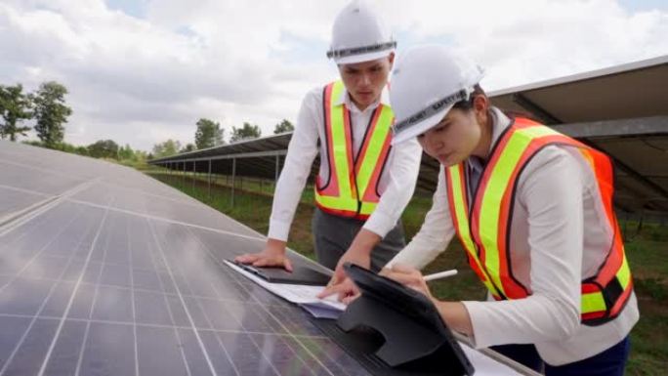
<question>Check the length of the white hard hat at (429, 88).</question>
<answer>0.25 m.</answer>
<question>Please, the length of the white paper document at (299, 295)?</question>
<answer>0.32 m.</answer>
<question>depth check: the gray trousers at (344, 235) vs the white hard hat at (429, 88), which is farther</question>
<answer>The gray trousers.</answer>
